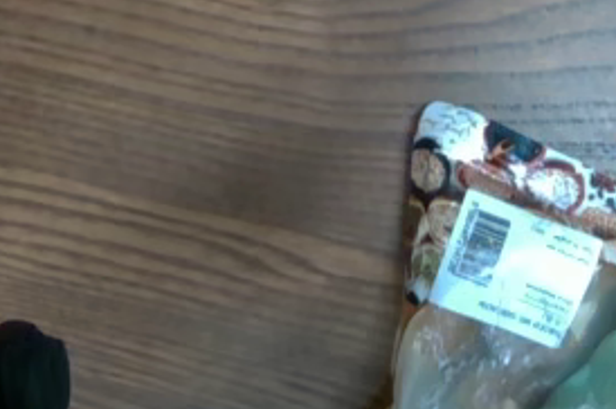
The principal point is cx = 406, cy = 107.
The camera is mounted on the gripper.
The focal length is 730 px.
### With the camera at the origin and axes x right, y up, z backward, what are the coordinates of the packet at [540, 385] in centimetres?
[4.3, -9.0, -23.5]

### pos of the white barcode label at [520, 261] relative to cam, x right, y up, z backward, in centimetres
[3.7, -5.1, -24.0]

